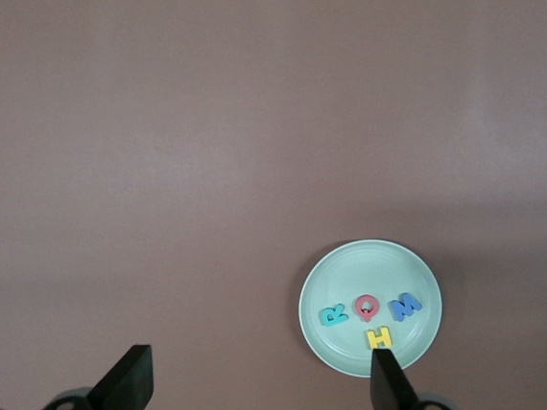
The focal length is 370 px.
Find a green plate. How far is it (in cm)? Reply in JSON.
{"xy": [371, 291], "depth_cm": 53.7}
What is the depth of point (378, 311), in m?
0.539
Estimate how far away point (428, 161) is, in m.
0.520
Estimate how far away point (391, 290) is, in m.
0.536
